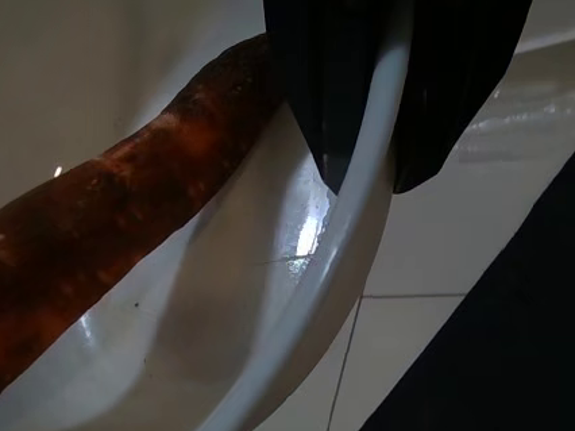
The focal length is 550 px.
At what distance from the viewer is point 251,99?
0.126 meters

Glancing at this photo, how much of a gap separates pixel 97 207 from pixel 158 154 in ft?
0.054

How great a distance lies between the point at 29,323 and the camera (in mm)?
103

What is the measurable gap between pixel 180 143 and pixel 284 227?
1.13 inches

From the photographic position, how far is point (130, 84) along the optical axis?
164 mm

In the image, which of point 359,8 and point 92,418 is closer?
point 359,8

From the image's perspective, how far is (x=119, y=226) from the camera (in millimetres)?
111

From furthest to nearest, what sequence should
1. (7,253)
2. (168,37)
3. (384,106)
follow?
(168,37)
(7,253)
(384,106)

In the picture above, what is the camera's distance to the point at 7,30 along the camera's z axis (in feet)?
0.529

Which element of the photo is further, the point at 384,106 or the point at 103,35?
the point at 103,35

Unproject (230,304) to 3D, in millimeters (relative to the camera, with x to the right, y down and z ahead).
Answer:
(-13, 21, 127)

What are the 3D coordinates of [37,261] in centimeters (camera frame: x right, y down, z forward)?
(-4.6, 0.9, 10.4)

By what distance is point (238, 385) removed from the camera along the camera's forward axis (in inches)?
2.59

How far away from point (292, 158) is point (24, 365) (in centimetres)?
6.9

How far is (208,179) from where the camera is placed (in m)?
0.121

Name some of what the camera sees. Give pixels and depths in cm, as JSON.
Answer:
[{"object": "white bowl", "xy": [74, 81], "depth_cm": 16.6}, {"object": "carrot", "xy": [61, 258], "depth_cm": 10.6}]

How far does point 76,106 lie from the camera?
0.547 ft

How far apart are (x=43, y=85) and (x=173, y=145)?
7.1cm
